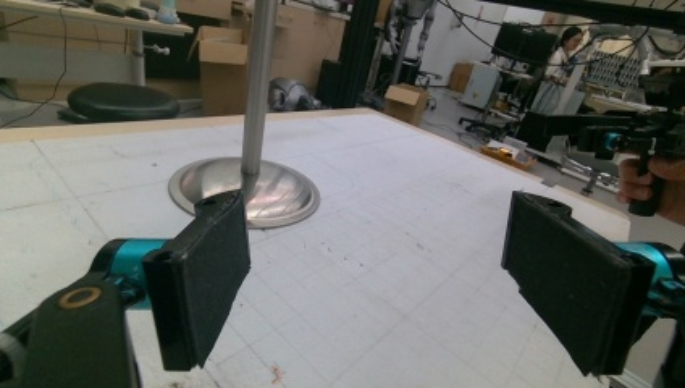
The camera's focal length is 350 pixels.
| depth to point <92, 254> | 23.7 cm |
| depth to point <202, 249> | 7.3 cm |
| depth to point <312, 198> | 36.6 cm |
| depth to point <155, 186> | 32.7 cm |
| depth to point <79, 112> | 103.8 cm |
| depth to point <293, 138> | 52.6 cm |
